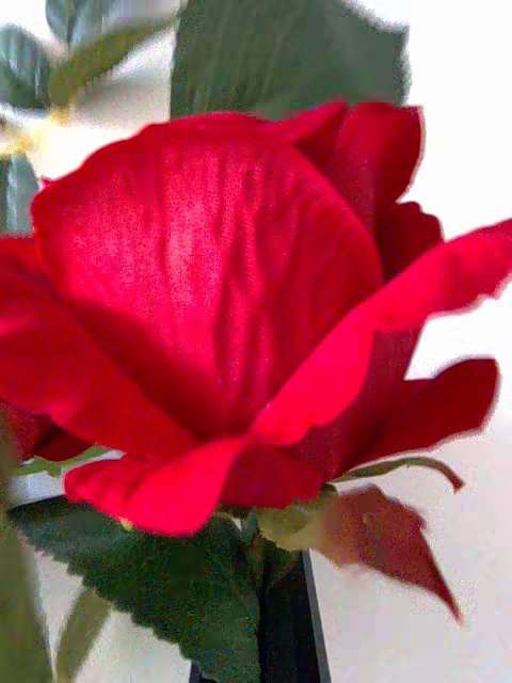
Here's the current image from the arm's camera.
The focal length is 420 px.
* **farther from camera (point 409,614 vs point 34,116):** point 34,116
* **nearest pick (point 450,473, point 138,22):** point 450,473
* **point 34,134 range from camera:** 180mm
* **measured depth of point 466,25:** 174mm
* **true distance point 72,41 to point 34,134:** 43mm
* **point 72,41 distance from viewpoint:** 179mm
